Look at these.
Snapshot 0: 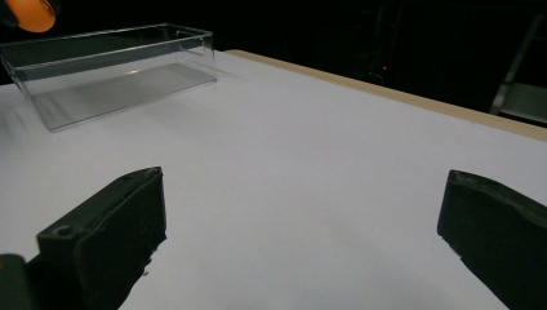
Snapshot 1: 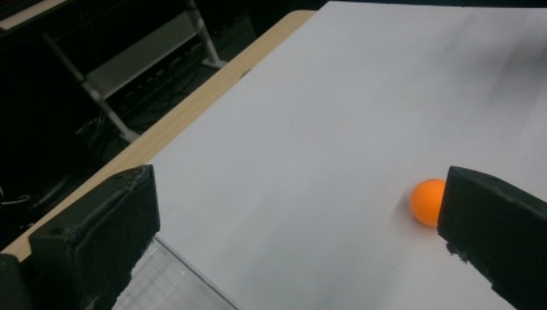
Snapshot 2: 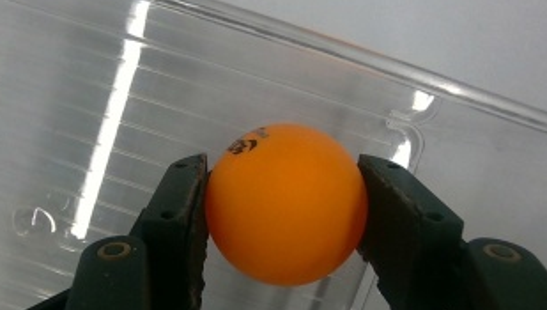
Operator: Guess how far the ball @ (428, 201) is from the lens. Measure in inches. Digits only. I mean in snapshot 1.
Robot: 9.1
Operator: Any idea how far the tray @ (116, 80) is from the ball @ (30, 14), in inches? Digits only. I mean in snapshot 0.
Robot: 4.0
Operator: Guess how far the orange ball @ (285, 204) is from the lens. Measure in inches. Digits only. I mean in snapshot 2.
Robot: 2.9
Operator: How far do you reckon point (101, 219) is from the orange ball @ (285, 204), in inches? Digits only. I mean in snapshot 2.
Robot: 4.0
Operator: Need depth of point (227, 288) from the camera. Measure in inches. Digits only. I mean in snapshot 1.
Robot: 10.3
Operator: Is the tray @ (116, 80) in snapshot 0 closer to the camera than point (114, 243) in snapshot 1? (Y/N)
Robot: N
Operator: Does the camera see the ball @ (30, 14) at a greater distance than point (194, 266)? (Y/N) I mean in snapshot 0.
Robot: Y
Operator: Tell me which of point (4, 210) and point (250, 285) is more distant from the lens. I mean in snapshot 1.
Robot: point (4, 210)
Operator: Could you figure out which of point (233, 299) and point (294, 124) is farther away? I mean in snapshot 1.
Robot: point (294, 124)
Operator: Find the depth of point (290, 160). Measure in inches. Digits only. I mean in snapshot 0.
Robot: 11.2
